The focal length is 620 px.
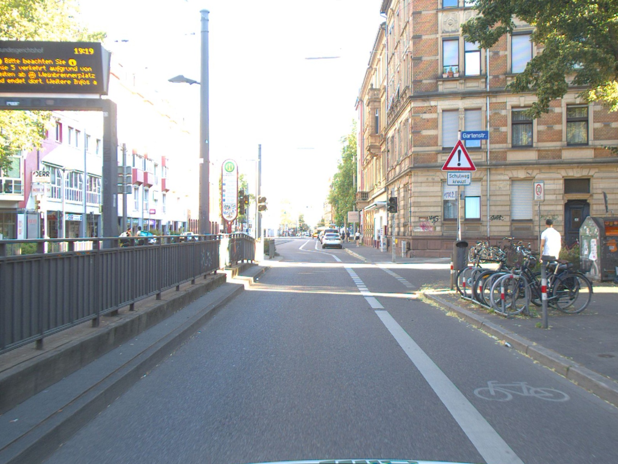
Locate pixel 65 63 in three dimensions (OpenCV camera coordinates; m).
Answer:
(-3.03, -2.00, 7.92)

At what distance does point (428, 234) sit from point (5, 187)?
26.8m

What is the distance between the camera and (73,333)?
6730 millimetres

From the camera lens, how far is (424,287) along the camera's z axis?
57.6 feet

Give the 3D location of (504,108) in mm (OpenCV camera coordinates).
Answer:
(10417, -6257, 32736)

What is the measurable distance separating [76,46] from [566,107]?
29294 mm

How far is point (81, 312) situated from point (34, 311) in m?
1.08

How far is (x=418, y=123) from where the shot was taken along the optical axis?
1340 inches

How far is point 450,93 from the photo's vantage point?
1320 inches

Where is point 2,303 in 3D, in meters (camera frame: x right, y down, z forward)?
(-2.40, 0.54, 5.00)

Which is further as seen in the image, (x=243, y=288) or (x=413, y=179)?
(x=413, y=179)

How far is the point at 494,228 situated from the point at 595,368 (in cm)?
2742

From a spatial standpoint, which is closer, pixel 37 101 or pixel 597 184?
pixel 37 101

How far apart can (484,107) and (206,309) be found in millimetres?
25813

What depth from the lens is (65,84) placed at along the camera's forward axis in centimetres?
796

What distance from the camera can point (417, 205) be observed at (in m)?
34.0

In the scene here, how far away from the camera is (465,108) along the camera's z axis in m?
33.3

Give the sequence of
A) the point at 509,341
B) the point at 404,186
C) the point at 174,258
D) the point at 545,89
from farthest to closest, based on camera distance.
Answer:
1. the point at 404,186
2. the point at 545,89
3. the point at 174,258
4. the point at 509,341

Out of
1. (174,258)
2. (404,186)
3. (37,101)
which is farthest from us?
(404,186)

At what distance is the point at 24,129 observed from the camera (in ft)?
112

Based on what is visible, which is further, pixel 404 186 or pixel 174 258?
pixel 404 186

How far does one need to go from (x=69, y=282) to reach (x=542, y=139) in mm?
30180

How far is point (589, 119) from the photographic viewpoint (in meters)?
31.6
